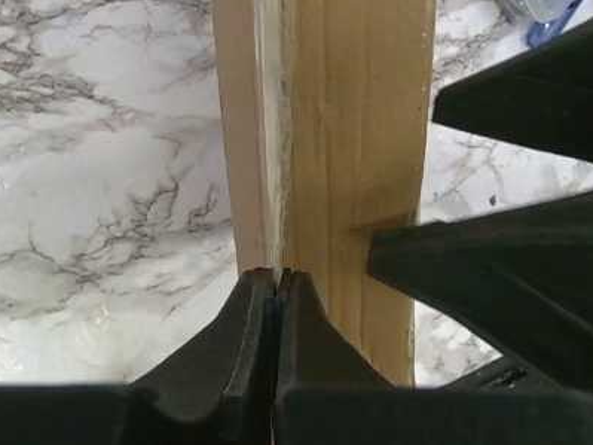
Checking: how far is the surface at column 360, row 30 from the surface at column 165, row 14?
10.1 inches
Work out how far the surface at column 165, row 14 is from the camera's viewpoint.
14.6 inches
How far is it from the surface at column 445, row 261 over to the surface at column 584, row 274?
1.4 inches
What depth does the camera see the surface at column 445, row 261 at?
6.2 inches
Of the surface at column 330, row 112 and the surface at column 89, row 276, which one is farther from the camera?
The surface at column 89, row 276
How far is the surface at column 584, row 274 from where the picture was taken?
5.5 inches
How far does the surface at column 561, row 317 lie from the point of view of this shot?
5.9 inches
